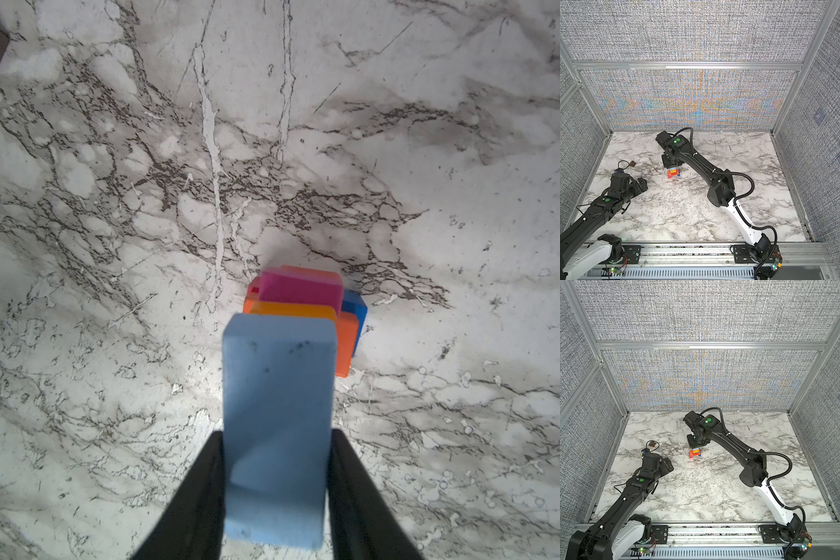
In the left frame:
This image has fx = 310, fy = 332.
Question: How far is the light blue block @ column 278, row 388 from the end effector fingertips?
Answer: The light blue block @ column 278, row 388 lies roughly 27 mm from the fingertips.

